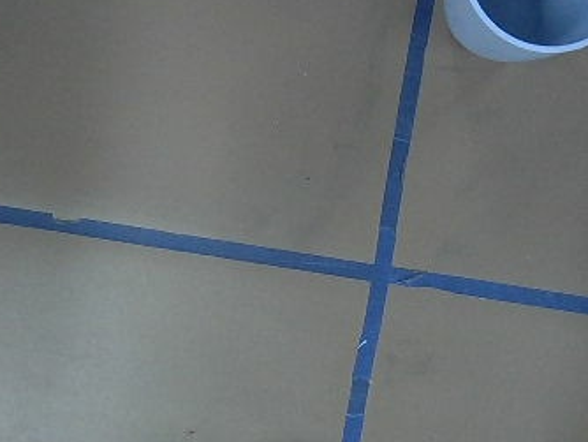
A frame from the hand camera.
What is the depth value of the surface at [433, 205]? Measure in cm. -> 46.8
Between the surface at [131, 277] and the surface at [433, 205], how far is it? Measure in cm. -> 17.8
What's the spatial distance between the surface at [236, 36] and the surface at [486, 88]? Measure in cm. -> 14.3
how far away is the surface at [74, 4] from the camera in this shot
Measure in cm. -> 46.2
